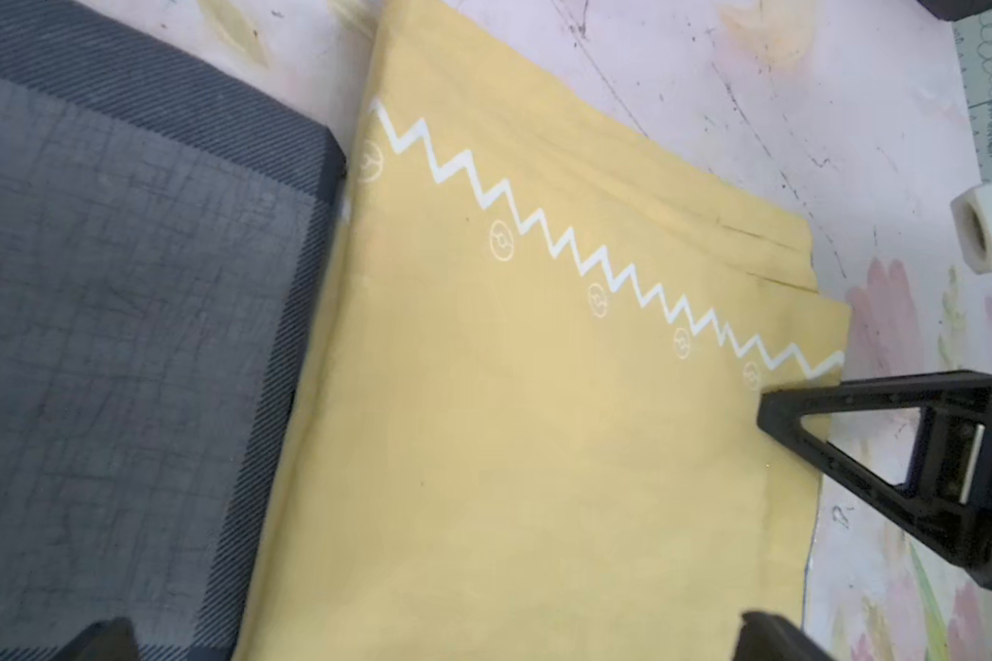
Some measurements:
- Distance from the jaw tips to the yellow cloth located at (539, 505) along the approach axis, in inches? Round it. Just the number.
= 3
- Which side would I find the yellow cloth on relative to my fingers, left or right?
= right
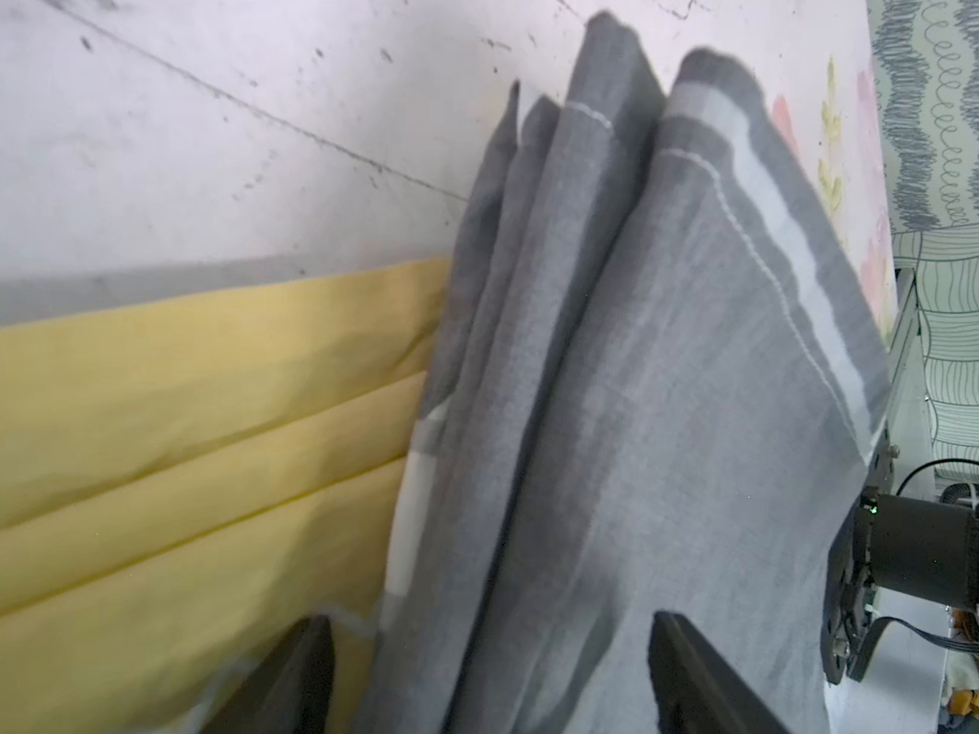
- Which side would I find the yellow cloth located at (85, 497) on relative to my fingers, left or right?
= left
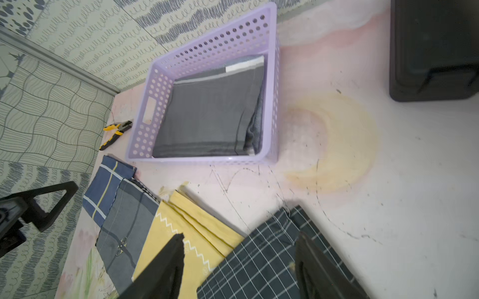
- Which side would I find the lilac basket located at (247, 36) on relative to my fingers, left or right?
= right
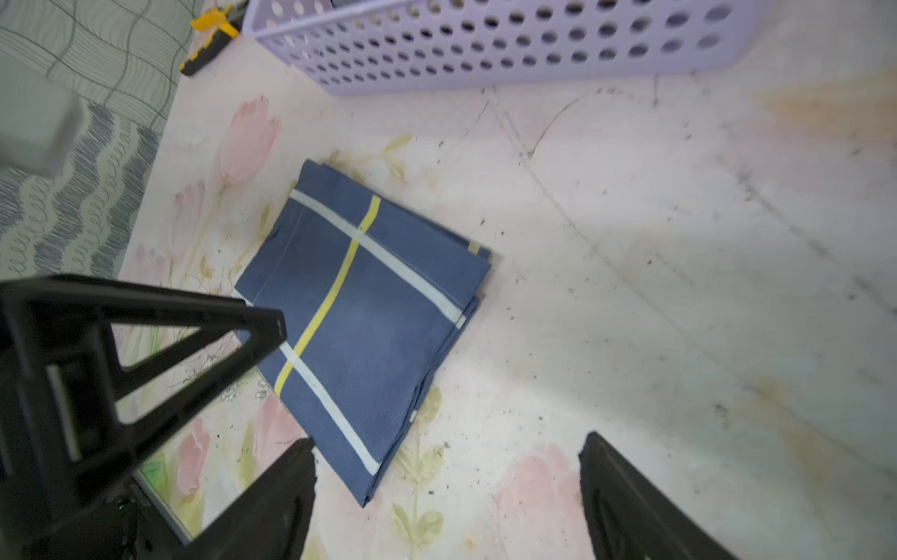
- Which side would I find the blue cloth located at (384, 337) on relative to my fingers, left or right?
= left
